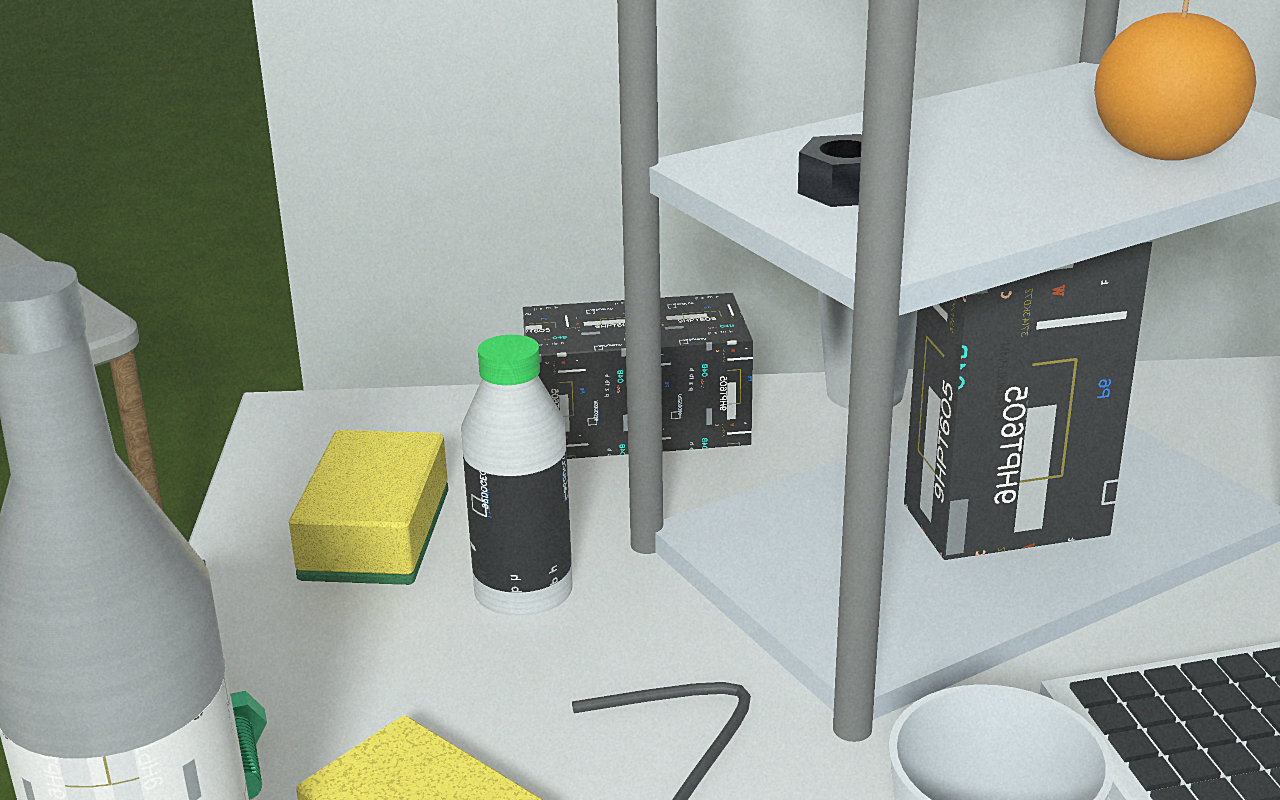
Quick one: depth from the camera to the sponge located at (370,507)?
86.0 centimetres
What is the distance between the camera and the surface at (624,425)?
97.1 centimetres
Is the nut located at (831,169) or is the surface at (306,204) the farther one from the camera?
the surface at (306,204)
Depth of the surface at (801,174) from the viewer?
74.0 centimetres
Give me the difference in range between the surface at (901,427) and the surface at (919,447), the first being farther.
13.9 centimetres
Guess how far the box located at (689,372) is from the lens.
95.9 centimetres
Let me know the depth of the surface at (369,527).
84.7 centimetres
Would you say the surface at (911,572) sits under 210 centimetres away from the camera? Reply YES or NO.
YES
